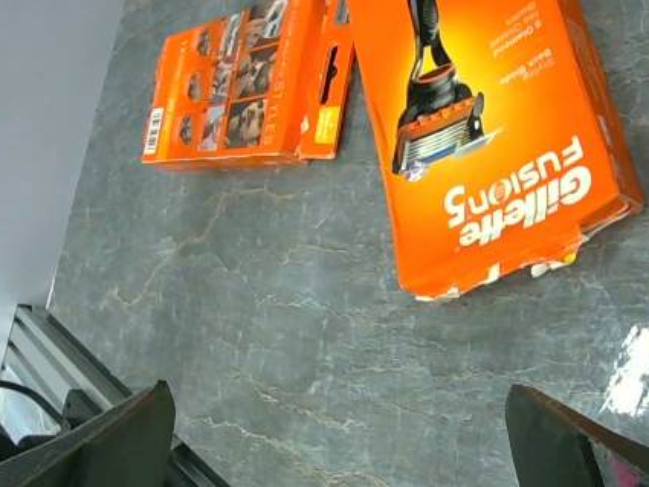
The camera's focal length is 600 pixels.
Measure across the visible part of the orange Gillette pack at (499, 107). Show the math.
True size ≈ 10.8 cm
Opposite edges: (374, 131), (607, 87)
Size in pixels = √((607 - 374)² + (131 - 87)²) = 237 px
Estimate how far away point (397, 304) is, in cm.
29.8
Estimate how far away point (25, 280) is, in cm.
67.8
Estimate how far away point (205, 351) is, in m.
0.410
